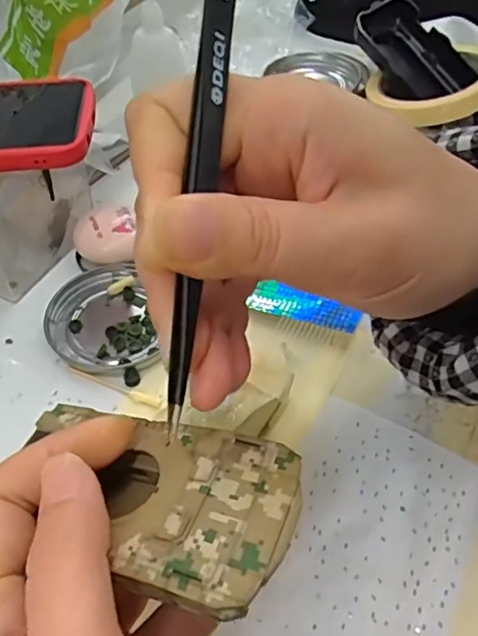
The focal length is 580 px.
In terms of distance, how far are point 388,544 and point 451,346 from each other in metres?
0.096

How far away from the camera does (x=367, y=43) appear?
47.6 centimetres

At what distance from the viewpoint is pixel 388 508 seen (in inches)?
10.33

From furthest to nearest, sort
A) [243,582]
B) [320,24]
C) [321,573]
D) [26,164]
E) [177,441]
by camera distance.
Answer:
[320,24]
[26,164]
[321,573]
[177,441]
[243,582]

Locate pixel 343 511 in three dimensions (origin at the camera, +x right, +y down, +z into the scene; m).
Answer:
(0.047, 0.087, 0.261)

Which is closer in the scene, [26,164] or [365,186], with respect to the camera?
[365,186]

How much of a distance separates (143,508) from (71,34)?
0.417 meters

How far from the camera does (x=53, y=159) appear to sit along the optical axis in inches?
12.25

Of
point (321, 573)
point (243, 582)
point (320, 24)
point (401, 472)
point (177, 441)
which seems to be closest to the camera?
point (243, 582)

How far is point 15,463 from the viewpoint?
159mm

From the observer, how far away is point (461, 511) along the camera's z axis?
0.861ft

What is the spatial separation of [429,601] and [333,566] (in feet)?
0.129

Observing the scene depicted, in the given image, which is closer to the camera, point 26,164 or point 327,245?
point 327,245

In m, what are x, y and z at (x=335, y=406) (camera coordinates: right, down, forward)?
(0.048, 0.045, 0.295)

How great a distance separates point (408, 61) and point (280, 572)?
424 mm

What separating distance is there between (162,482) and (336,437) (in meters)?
0.141

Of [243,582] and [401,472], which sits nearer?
[243,582]

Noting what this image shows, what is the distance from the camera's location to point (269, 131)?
152 millimetres

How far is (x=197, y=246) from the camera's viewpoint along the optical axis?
137 millimetres

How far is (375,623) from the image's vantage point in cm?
23.1

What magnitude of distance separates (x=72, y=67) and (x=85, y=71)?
1.3 centimetres

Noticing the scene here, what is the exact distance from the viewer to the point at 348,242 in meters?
0.146

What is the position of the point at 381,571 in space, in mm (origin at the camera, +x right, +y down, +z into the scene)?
(60, 107, 244)
